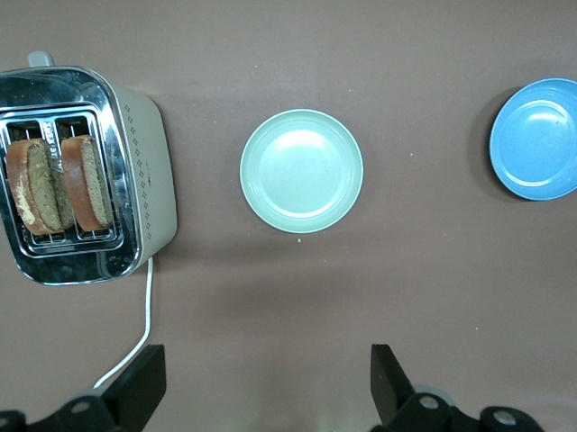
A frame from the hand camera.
Quick one: depth of the pale green plate at pixel (x=302, y=171)?
Options: 0.289 metres | 0.144 metres | 0.580 metres
0.580 metres
For point (x=196, y=52) and the toaster at pixel (x=149, y=180), whose distance to the camera is larger?
Options: the toaster at pixel (x=149, y=180) | point (x=196, y=52)
point (x=196, y=52)
Depth reading at point (x=432, y=89)?
Options: 2.065 metres | 0.573 metres | 1.088 metres
0.573 metres
What distance separates the blue plate at pixel (x=536, y=139) from the camera?
Options: 0.585 metres | 1.286 metres | 2.828 metres | 6.217 metres
0.585 metres
